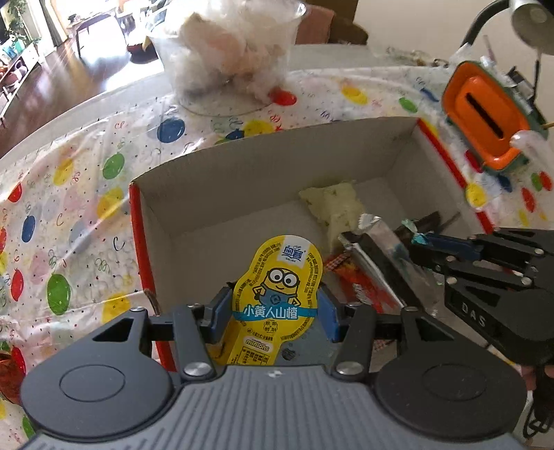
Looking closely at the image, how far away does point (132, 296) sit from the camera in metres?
0.244

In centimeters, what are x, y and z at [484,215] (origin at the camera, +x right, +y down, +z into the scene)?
(19.2, -1.4, 18.0)

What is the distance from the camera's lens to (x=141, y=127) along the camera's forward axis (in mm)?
343

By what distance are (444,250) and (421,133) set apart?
0.432 ft

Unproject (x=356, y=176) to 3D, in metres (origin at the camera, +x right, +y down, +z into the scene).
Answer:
(0.096, -0.065, 0.291)

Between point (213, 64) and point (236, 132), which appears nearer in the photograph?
point (213, 64)

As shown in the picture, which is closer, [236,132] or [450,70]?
[236,132]

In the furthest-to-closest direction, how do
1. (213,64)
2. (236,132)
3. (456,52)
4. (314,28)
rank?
(314,28)
(456,52)
(236,132)
(213,64)

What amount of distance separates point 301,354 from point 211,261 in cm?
12.9

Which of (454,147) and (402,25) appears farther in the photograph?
(402,25)

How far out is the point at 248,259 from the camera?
10.43 inches

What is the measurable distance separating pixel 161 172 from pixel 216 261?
0.369 ft

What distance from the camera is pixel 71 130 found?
34.7 centimetres

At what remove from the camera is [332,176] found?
10.90 inches

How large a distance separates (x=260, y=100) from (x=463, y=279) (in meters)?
0.348

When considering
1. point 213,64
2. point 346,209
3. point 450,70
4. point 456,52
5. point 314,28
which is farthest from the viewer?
point 314,28

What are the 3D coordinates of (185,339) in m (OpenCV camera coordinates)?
(-0.029, 0.035, 0.076)

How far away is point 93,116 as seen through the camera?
1.181 ft

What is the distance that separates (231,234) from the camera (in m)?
0.275

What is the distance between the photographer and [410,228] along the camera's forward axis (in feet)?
0.752

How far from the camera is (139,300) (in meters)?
0.242

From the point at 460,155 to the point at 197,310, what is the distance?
1.527ft

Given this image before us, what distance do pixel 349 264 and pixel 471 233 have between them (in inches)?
5.03
